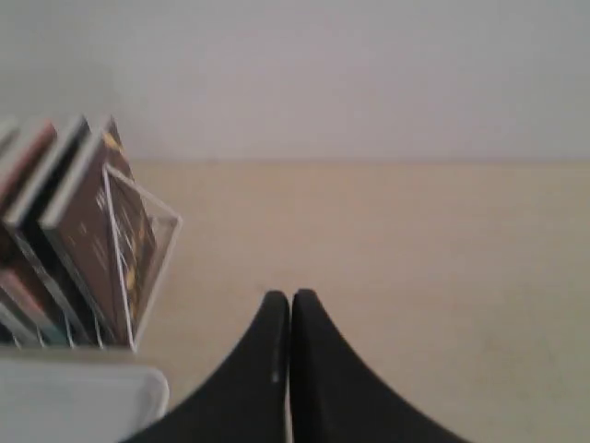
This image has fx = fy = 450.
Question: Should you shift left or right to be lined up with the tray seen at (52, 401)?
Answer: left

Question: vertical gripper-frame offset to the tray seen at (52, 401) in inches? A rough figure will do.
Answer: 10 down

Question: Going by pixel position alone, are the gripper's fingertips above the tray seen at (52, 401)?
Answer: yes

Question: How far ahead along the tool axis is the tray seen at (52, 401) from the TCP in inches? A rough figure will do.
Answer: 10

